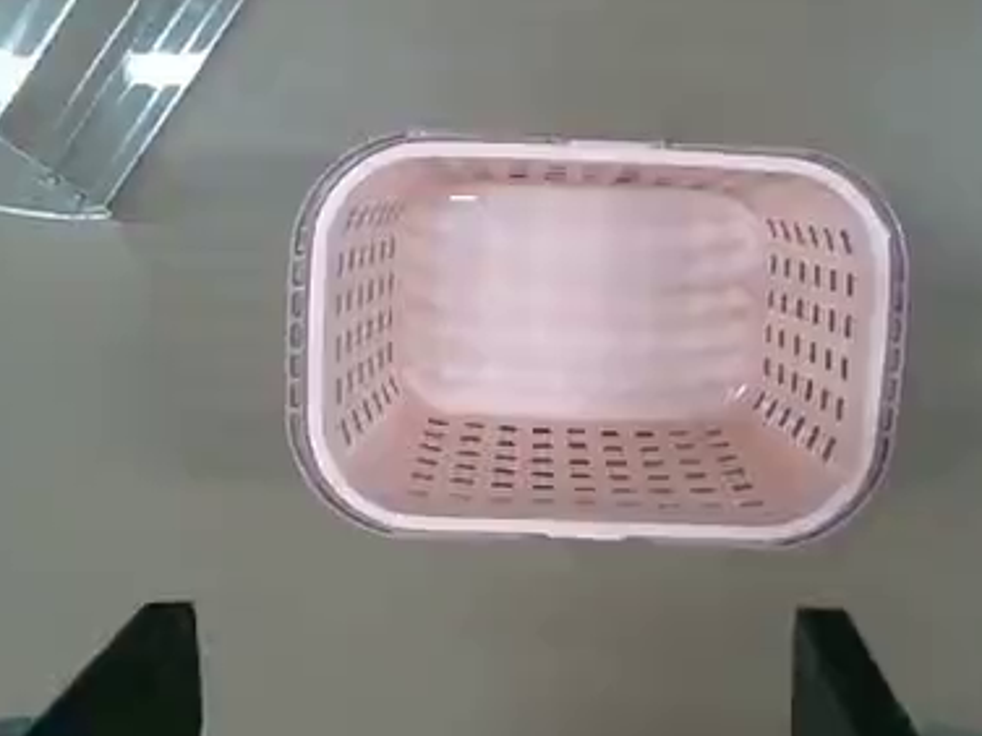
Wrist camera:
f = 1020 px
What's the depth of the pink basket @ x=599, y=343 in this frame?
0.667 m
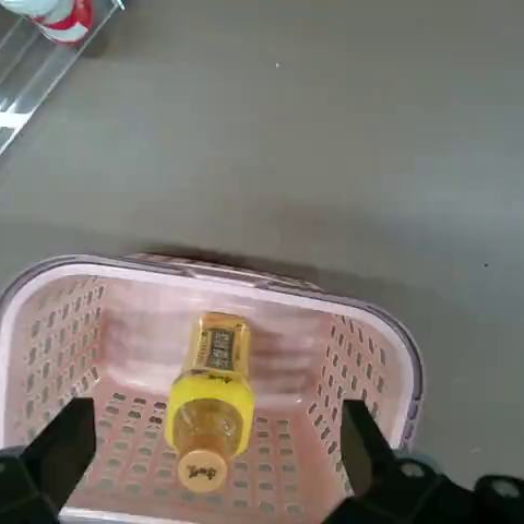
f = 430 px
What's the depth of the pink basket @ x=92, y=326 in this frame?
0.423 m
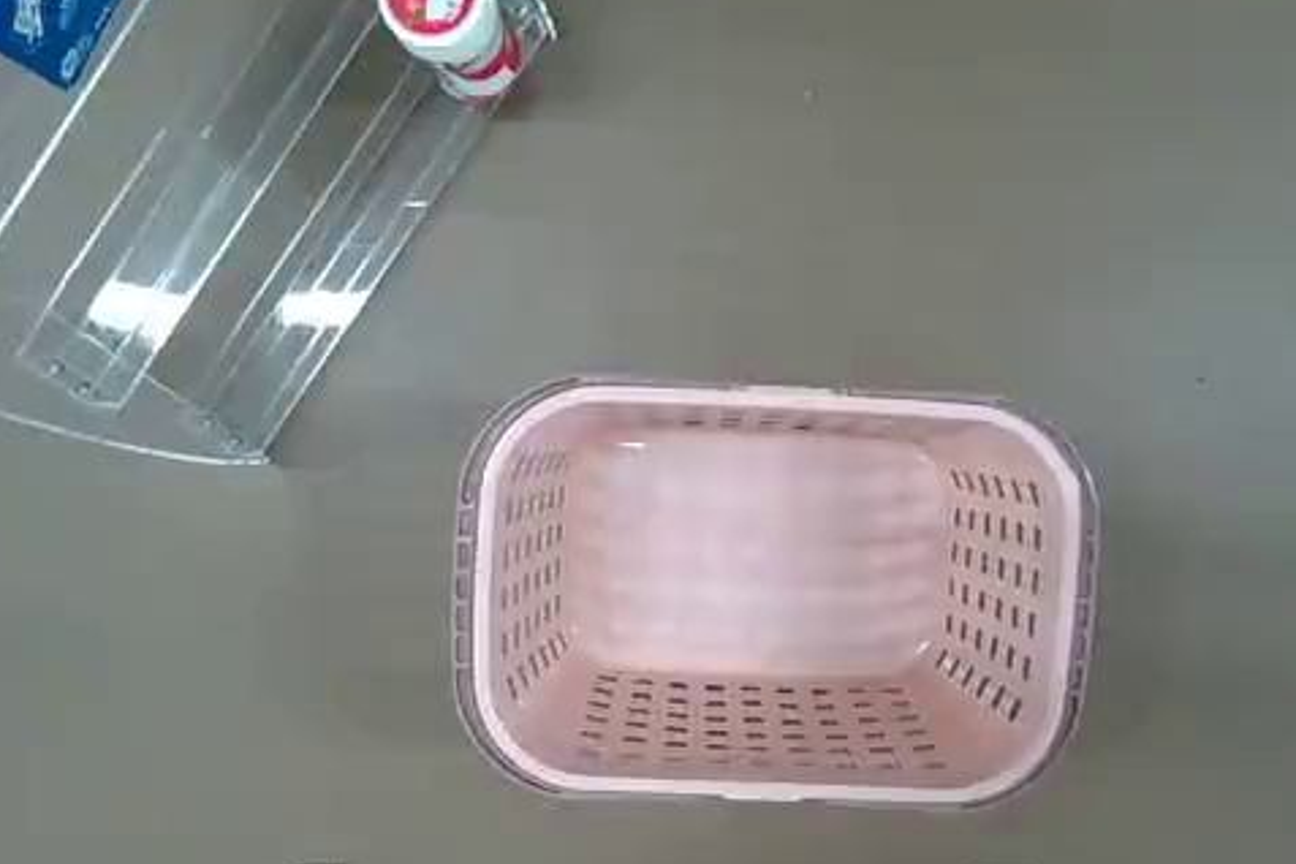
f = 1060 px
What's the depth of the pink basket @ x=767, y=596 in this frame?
0.668 m
